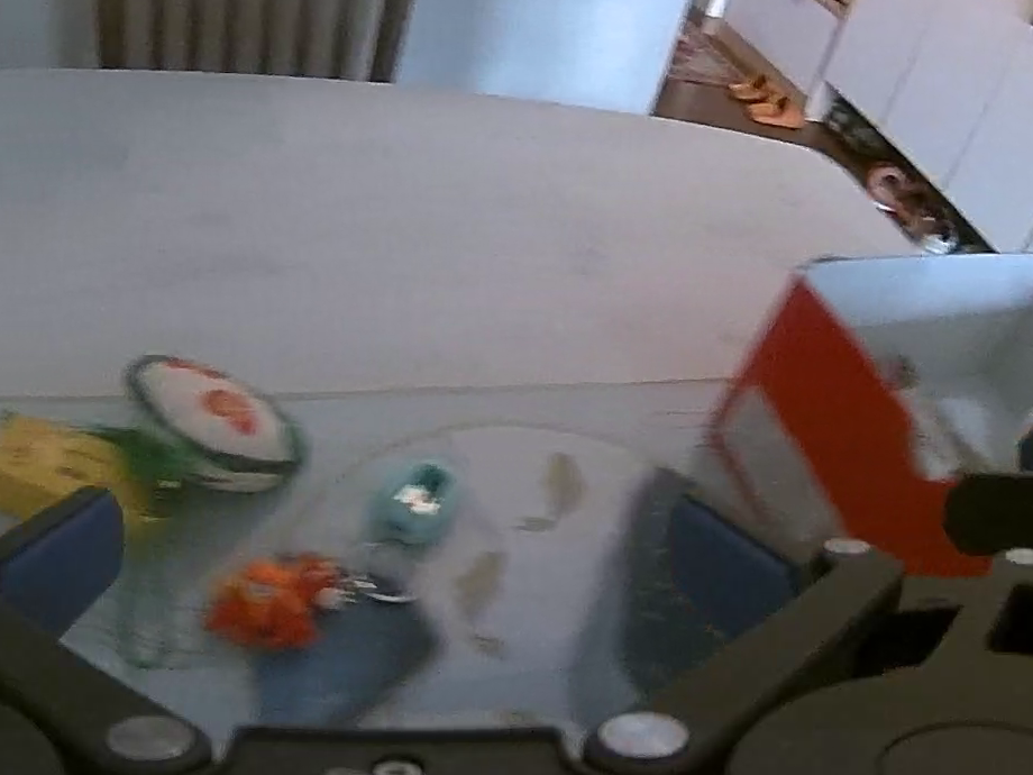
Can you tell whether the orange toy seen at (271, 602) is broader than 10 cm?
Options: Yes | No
No
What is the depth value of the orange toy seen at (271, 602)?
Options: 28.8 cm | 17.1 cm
28.8 cm
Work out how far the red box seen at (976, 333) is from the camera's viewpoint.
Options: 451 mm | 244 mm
451 mm
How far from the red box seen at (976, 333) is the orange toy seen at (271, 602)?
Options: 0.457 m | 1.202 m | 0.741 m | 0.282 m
0.457 m
